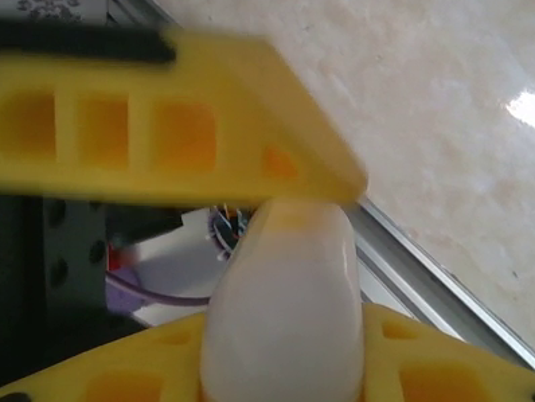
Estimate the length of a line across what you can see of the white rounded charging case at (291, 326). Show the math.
True size ≈ 2.1 cm
Edge pixels: (204, 326), (363, 326)
Apparent size = 363 - 204 = 159 px
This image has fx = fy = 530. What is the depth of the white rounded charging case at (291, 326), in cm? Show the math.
Depth = focal length × true size / apparent size = 530 × 2.1 / 159 = 7.0 cm
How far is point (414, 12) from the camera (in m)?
0.278
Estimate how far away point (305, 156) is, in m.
0.082
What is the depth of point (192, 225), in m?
0.597
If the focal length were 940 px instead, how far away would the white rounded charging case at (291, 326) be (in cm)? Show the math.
Depth = focal length × true size / apparent size = 940 × 2.1 / 159 = 12.4 cm
